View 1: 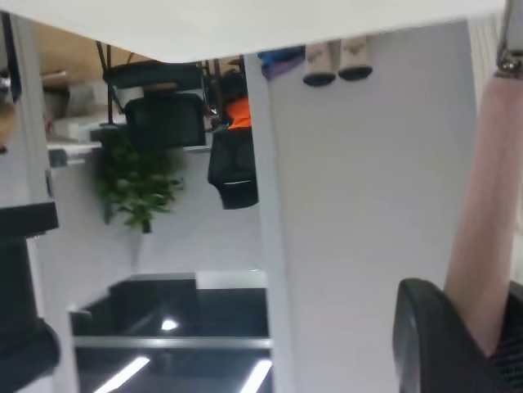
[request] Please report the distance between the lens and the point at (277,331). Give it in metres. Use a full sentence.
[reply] From where the picture was taken, the point at (277,331) is about 1.67 meters away.
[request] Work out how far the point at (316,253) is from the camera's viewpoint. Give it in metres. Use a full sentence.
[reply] Looking through the camera, the point at (316,253) is about 1.56 meters away.
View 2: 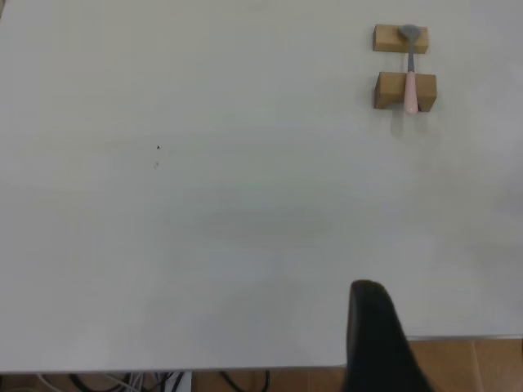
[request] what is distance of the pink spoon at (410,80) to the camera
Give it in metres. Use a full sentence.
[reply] The camera's distance to the pink spoon at (410,80) comes out to 0.54 meters.
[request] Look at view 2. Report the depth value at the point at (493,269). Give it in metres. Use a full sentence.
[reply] The estimated depth of the point at (493,269) from the camera is 0.50 meters.
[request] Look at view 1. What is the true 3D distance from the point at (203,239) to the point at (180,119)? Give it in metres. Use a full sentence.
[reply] The estimated distance from the point at (180,119) to the point at (203,239) is 1.78 meters.
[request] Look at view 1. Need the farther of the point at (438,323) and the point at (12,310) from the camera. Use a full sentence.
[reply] Measured from the camera, the farther of the point at (438,323) and the point at (12,310) is the point at (12,310).
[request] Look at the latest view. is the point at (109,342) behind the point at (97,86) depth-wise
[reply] No
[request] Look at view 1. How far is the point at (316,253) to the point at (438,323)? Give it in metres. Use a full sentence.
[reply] distance from the point at (316,253) to the point at (438,323) is roughly 1.46 meters
